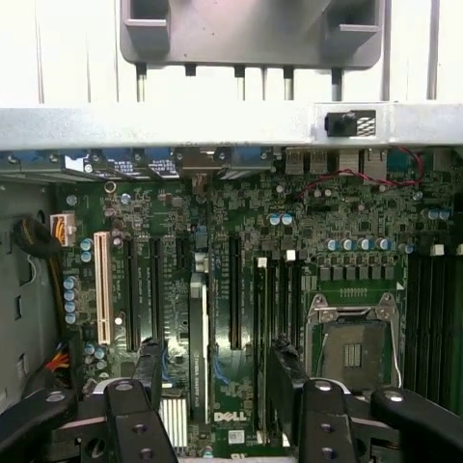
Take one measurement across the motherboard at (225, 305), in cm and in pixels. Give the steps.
Actual span ≈ 27.4 cm
Edges: (66, 317), (409, 293)
Span in the image = sqrt((409 - 66)^2 + (317 - 293)^2) = 344 px
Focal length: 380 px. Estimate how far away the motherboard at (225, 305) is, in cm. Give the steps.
Depth = focal length * actual span / span in the image = 380 * 27.4 / 344 = 30.3 cm
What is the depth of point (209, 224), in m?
0.30
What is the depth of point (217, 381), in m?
0.31
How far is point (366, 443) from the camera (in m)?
0.09
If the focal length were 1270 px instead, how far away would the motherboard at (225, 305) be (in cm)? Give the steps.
Depth = focal length * actual span / span in the image = 1270 * 27.4 / 344 = 101.2 cm
